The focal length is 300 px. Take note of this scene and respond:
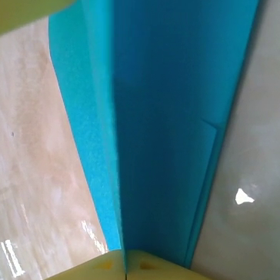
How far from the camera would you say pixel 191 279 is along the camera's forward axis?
2.77 inches

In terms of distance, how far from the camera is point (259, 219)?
0.214 ft

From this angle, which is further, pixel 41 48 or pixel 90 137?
pixel 41 48

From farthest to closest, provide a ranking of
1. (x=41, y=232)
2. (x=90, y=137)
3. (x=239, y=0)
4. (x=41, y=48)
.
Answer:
(x=41, y=232), (x=41, y=48), (x=90, y=137), (x=239, y=0)

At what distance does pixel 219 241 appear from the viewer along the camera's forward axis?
0.242ft

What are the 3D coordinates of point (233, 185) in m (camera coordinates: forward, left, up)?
(0.070, -0.021, -0.010)

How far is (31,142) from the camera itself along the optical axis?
168 mm

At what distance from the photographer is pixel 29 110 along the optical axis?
0.543 ft

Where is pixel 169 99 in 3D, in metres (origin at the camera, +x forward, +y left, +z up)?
(0.073, -0.007, 0.010)

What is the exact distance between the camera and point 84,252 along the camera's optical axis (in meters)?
0.13

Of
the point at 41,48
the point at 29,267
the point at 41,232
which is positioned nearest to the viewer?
the point at 41,48

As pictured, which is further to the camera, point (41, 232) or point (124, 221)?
point (41, 232)

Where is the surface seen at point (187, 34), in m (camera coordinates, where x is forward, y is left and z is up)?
(0.066, -0.010, 0.023)

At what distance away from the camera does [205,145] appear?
0.07 m

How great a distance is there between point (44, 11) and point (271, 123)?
49 millimetres

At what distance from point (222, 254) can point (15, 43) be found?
160 mm

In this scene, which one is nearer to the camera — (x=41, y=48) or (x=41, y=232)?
(x=41, y=48)

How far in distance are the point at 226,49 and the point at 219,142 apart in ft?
0.07

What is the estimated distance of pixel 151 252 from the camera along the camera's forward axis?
89 mm

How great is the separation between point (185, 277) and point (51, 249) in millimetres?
111

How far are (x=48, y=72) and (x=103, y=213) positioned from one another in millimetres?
71

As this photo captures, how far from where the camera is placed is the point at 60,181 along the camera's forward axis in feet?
0.47

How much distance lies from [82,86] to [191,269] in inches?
2.78
